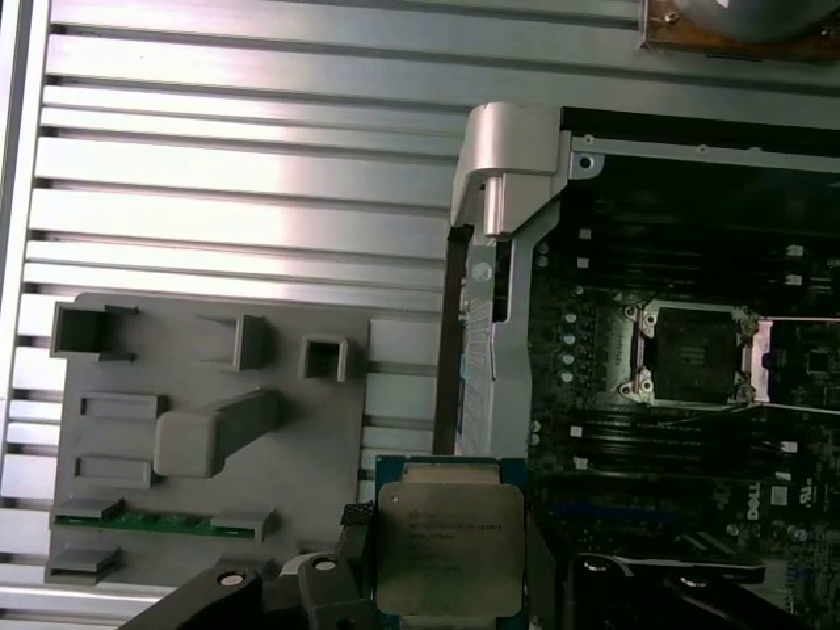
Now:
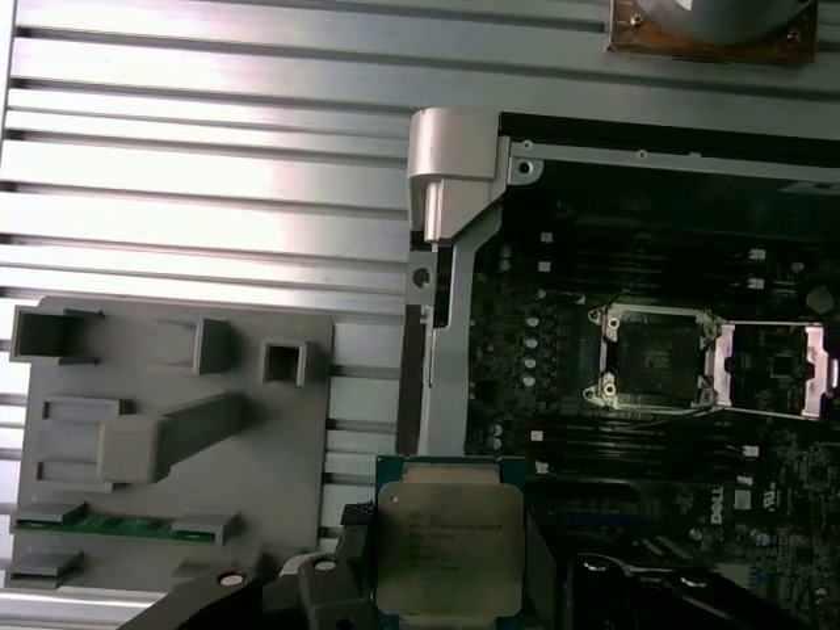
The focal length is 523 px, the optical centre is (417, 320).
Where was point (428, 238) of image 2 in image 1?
[488, 232]
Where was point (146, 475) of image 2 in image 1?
[203, 470]
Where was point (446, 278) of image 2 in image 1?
[504, 273]
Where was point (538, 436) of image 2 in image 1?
[578, 432]
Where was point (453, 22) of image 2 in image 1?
[487, 20]
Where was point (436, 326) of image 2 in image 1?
[495, 320]
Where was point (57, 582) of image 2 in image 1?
[96, 578]
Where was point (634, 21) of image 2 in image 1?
[669, 18]
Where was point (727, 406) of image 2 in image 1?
[765, 402]
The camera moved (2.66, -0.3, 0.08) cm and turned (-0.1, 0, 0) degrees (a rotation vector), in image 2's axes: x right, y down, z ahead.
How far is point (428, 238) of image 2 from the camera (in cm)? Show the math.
Same point in image 1: (488, 232)
Lens distortion: small
Corrected for the turn = (488, 232) rotated by (0.1, 0, 0) degrees = (488, 231)
Shift in x = 488 − 428 = 60 px
Pixels from centre = 488 − 417 = 71 px
Depth = (focal length × move right − pixels from centre × move ahead) / shift = (523 × 2.66 − 71 × 0.08) / 60 = (1391.18 − 5.68) / 60 = 1385.5 / 60 = 23.1 cm
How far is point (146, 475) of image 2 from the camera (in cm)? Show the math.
Same point in image 1: (203, 470)
Lens distortion: small
Corrected for the turn = (203, 470) rotated by (0.1, 0, 0) degrees = (203, 469)
Shift in x = 203 − 146 = 57 px
Pixels from centre = 203 − 417 = -214 px
Depth = (focal length × move right − pixels from centre × move ahead) / shift = (523 × 2.66 − (-214) × 0.08) / 57 = (1391.18 − (-17.12)) / 57 = 1408.3 / 57 = 24.7 cm
